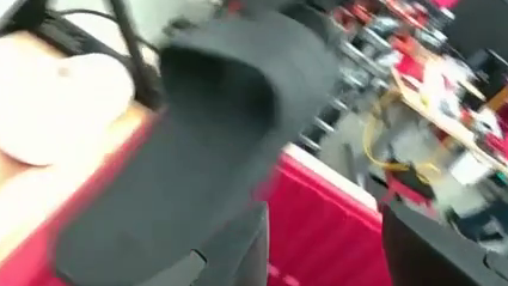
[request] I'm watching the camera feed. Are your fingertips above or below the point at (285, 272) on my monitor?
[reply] Above.
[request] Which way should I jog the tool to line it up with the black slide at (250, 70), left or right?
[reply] Left.
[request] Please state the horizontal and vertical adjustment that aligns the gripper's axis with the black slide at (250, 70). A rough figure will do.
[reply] Left by 3 centimetres; up by 2 centimetres.
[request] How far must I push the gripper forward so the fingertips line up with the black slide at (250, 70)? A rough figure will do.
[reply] 13 centimetres.
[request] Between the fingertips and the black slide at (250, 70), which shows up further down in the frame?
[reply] The fingertips.
